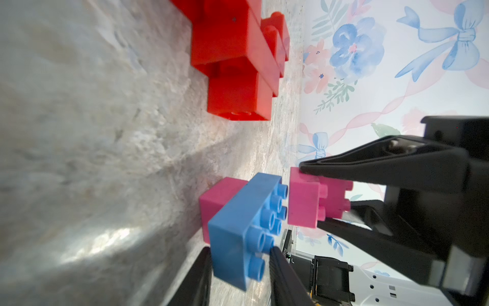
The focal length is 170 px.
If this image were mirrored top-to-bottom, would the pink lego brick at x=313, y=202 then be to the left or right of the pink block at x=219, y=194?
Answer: Right
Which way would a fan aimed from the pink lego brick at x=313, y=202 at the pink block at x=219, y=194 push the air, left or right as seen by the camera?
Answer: Left
